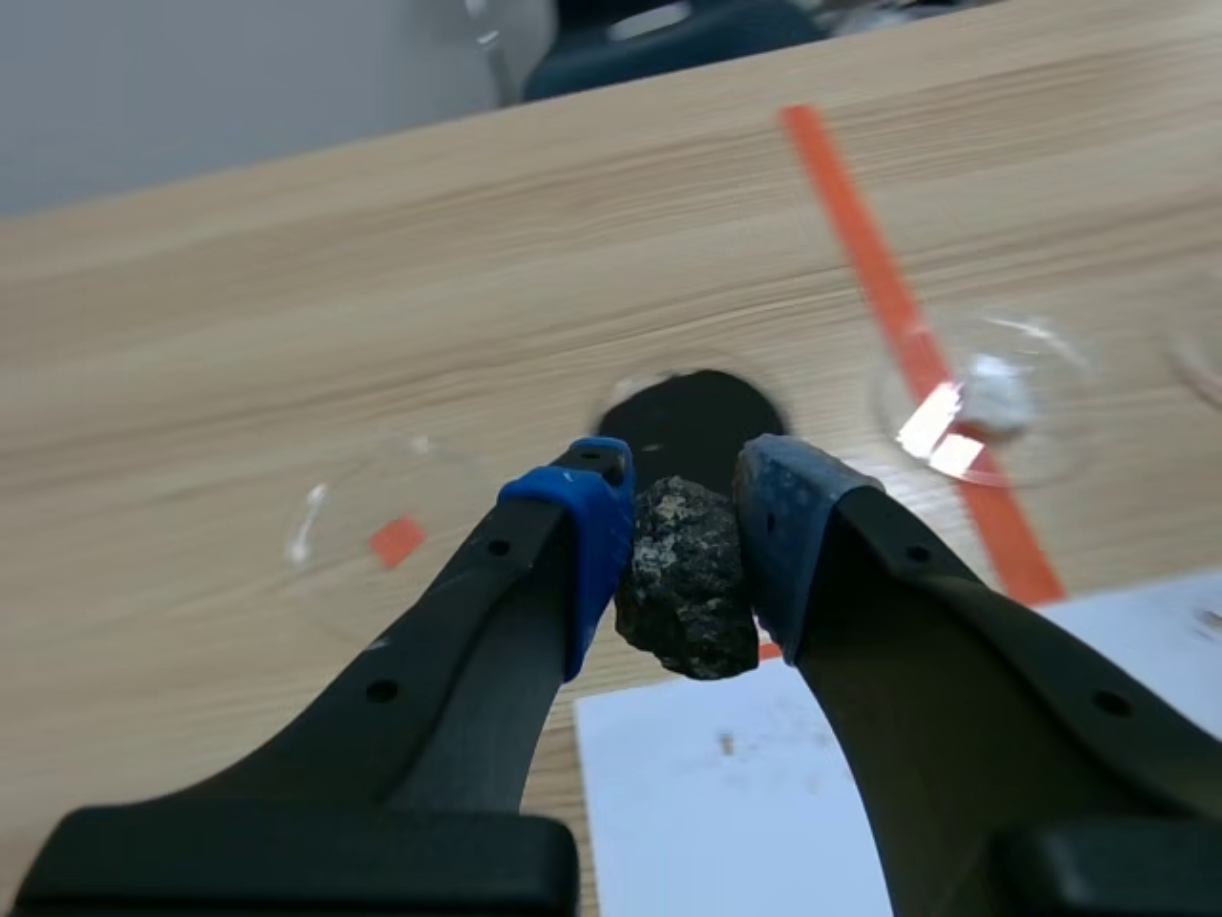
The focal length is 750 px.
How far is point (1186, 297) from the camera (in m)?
0.33
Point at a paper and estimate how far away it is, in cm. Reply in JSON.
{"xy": [722, 803], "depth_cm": 24.6}
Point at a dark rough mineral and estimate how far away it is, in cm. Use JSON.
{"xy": [680, 597], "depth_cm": 13.8}
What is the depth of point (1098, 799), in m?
0.07
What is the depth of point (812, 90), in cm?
44.8
